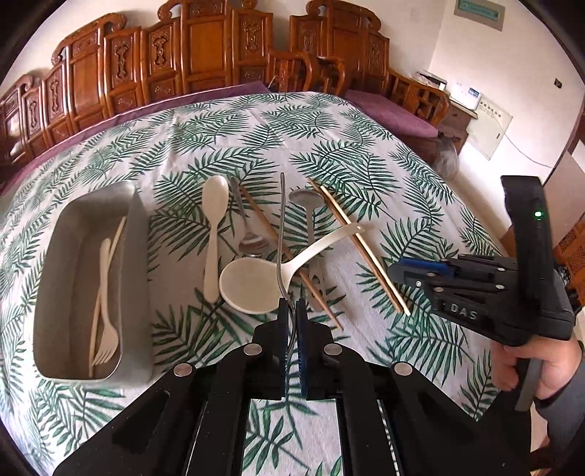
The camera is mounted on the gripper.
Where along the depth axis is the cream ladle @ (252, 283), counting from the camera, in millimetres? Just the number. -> 181
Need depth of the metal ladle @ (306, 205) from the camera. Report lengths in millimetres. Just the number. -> 271
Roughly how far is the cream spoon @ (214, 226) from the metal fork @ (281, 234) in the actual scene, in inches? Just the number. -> 2.9
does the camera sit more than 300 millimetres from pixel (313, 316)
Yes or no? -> No.
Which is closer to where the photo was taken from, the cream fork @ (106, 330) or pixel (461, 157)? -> cream fork @ (106, 330)
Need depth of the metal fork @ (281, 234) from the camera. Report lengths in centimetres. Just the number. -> 23.4
